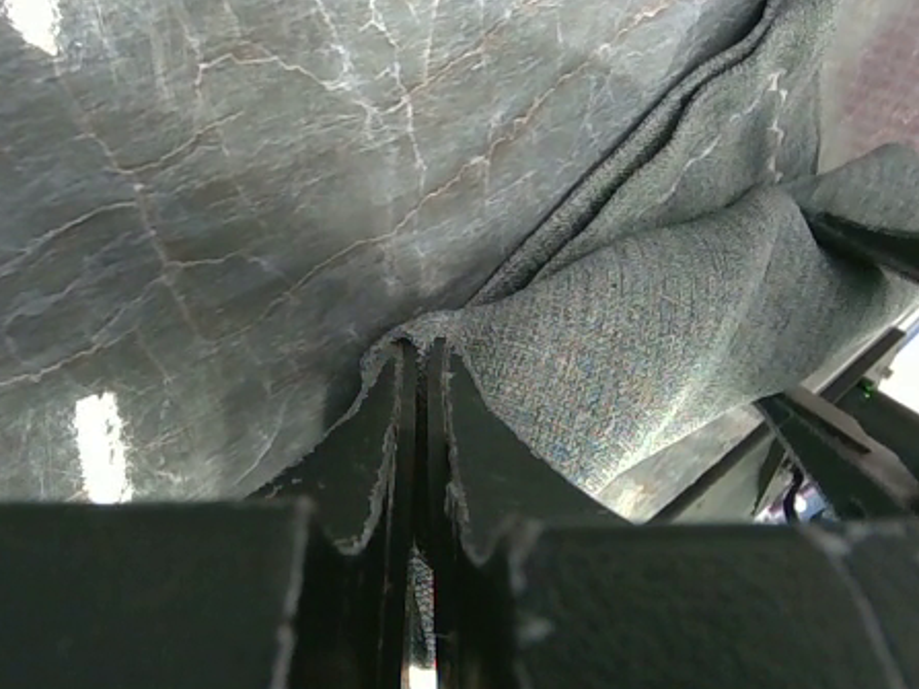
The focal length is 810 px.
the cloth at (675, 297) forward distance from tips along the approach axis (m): 0.03
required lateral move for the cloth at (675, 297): right
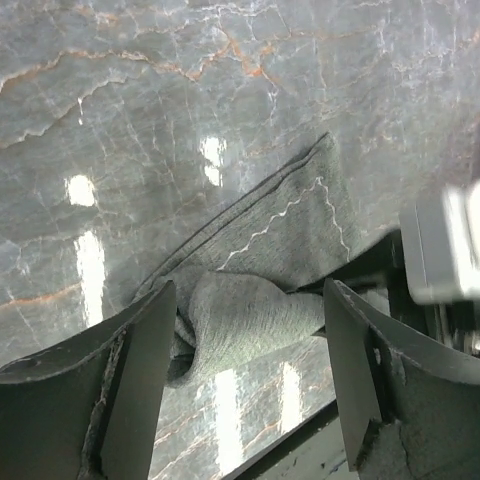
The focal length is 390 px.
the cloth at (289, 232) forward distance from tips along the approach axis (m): 0.12
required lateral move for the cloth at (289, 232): right
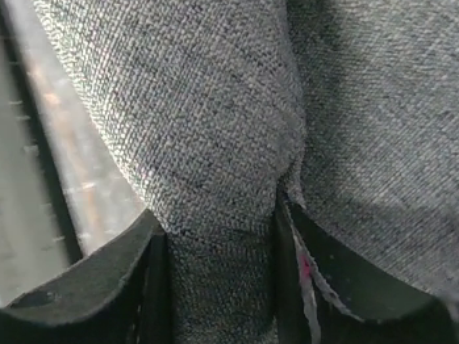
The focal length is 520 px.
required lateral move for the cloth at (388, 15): right
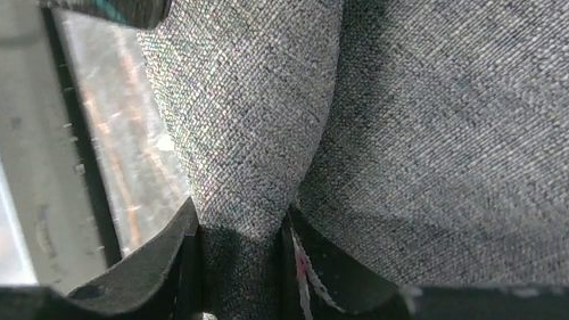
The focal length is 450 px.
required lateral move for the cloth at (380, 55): right
